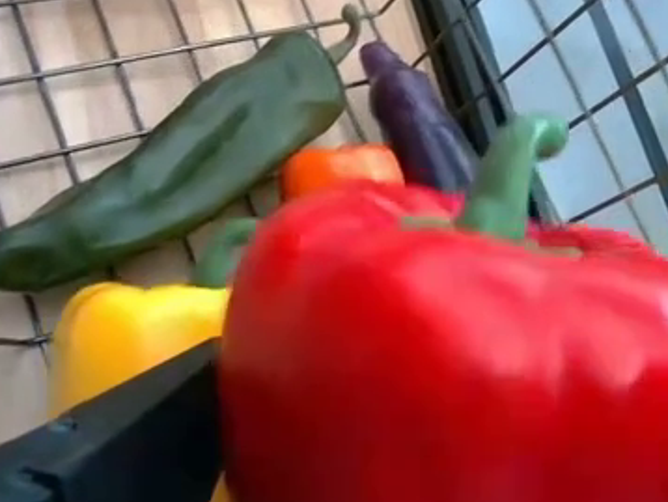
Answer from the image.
TCP aim correction toward the red pepper at (484, 362) (mm) = 1 to the right, 19 up
